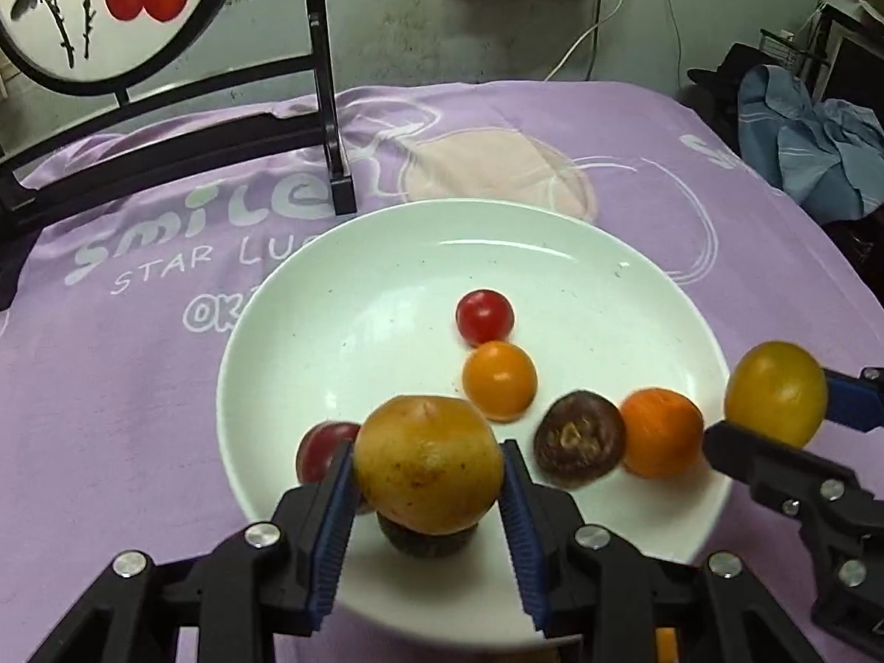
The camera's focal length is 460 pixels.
Looking at this image, is the yellow fruit at pixel (x=427, y=458) placed to the right or the left of the purple cloth at pixel (x=54, y=438)?
=> right
Is the yellow fruit at pixel (x=427, y=458) more than 2 cm wide from edge to edge?
=> yes
Quick one: is the purple cloth at pixel (x=54, y=438) farther from the lens than the yellow fruit at pixel (x=427, y=458), or closer?
=> farther
